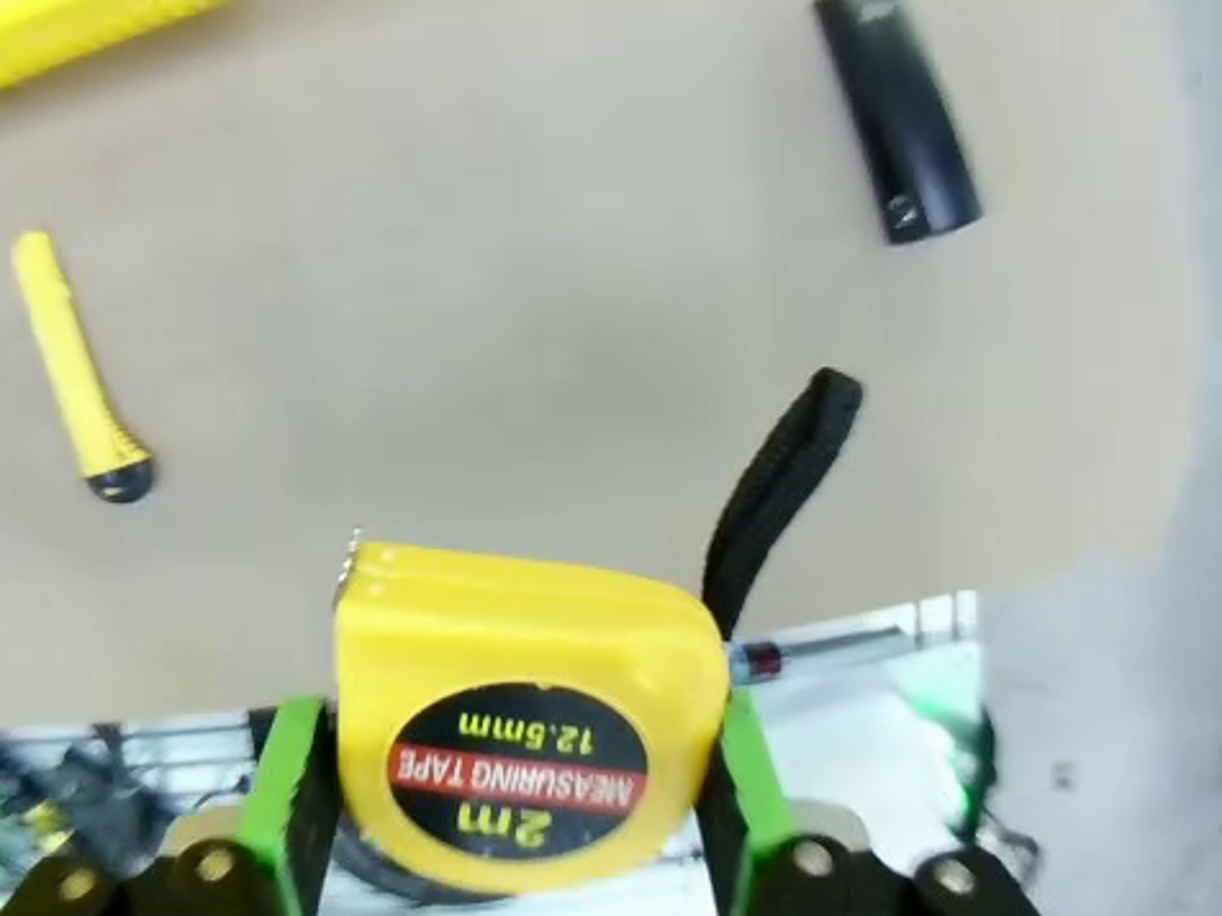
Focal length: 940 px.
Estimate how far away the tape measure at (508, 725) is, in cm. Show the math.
Real size ≈ 4.9 cm
Edges: (340, 706), (710, 750)
Apparent size = sqrt((710 - 340)^2 + (750 - 706)^2) = 373 px
Depth = focal length * real size / apparent size = 940 * 4.9 / 373 = 12.3 cm
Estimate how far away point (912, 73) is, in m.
0.34
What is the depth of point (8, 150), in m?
0.44
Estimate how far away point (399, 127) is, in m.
0.41
